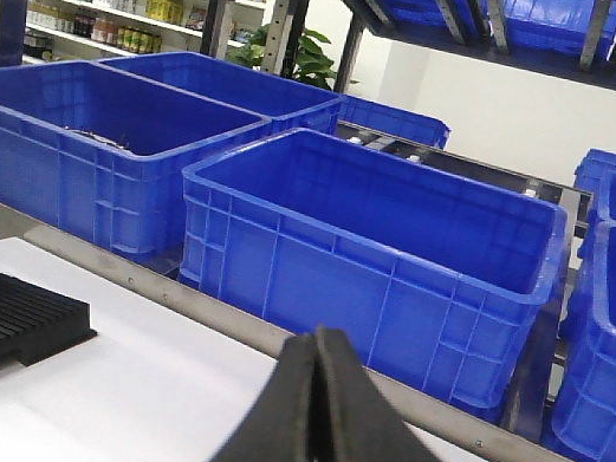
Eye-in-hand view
Between the rack @ (1,320) and the spot at pixel (369,203), which is at greater depth? Return JSON.

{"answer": "spot at pixel (369,203)"}

Distance of the spot at pixel (188,384) from the lens? Give it in inches. Return JSON.

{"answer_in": 23.9}

Which has more distance from the camera: the spot at pixel (486,401) or the spot at pixel (507,264)? Return JSON.

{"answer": "spot at pixel (507,264)"}

